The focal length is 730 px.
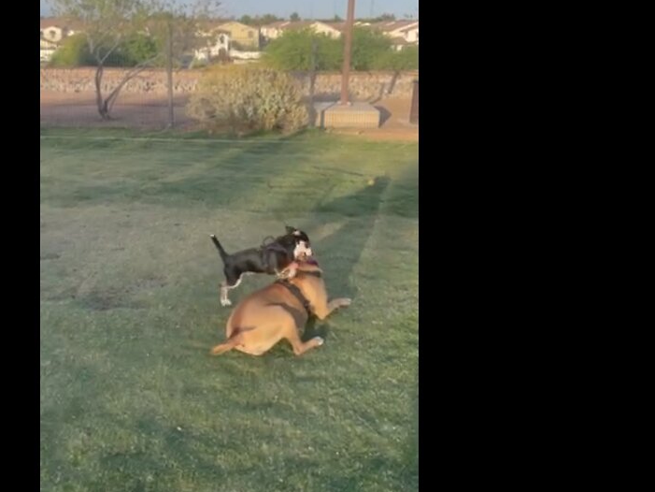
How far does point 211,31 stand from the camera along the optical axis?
10.3 ft

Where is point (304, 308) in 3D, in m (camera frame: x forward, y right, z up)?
(2.58, -0.08, -0.22)

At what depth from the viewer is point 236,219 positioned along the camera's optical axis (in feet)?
10.9

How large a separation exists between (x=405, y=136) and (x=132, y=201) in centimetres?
157

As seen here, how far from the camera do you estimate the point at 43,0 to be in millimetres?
1980

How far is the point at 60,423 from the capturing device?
1870 millimetres

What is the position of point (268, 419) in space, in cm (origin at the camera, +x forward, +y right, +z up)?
(204, -16, -48)

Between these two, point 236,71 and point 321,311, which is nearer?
point 321,311

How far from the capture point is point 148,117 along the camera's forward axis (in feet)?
12.6

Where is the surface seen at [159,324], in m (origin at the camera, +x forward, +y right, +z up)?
(2.59, -0.60, -0.28)

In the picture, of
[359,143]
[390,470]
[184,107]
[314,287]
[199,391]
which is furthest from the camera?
[184,107]

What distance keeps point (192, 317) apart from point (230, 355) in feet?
1.08

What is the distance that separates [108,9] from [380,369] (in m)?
2.39

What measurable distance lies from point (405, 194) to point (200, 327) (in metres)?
0.90

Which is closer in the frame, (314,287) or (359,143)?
(314,287)

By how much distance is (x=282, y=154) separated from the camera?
12.7ft

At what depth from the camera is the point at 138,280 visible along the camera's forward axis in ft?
9.48

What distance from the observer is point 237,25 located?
2740 millimetres

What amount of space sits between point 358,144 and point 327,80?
0.31 meters

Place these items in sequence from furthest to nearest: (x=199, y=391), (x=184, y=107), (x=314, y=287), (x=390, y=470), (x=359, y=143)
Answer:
1. (x=184, y=107)
2. (x=359, y=143)
3. (x=314, y=287)
4. (x=199, y=391)
5. (x=390, y=470)

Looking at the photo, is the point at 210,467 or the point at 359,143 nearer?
the point at 210,467

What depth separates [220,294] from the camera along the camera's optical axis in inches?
110

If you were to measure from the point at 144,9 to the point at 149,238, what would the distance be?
1371 mm
